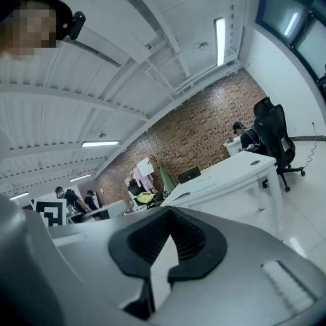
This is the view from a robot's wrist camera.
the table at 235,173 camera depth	0.49 metres
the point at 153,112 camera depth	2.96 metres
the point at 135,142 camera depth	3.49 metres
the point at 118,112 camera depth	2.32 metres
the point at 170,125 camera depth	2.76 metres
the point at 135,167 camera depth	3.14 metres
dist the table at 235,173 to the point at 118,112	2.84 metres
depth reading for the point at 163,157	3.06 metres
